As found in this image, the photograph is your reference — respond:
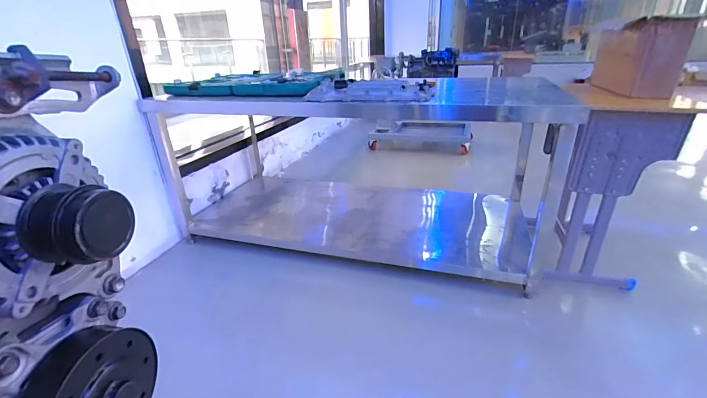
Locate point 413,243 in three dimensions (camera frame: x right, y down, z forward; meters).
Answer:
(0.288, 0.213, 1.650)

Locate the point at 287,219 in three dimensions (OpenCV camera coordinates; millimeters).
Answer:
(-364, 112, 1885)

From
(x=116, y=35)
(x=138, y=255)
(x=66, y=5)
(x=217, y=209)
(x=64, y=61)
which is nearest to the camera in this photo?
(x=64, y=61)

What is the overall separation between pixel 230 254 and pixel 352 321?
759 mm

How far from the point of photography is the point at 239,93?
4.938 feet

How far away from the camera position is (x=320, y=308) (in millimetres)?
1751

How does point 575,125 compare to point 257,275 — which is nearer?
point 575,125

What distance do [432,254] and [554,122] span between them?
81.8 centimetres

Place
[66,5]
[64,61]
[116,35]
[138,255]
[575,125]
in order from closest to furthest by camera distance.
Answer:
[64,61] → [575,125] → [66,5] → [116,35] → [138,255]

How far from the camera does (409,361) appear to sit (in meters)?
1.55

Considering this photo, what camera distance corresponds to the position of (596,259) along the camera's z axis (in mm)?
1419

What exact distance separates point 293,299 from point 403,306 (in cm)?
59.5

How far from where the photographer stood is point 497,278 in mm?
1430

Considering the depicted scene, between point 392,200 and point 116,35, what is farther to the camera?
point 392,200

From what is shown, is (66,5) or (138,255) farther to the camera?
(138,255)

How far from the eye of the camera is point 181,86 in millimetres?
1527

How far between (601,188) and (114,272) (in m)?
1.52

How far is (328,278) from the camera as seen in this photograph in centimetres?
172.8

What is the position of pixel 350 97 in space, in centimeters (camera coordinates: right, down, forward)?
(-1.3, -38.4, 129.1)

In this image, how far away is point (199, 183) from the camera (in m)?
1.97

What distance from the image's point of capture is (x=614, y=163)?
127.1 centimetres

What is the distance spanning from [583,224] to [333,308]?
3.878ft

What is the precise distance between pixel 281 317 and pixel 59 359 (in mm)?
1631
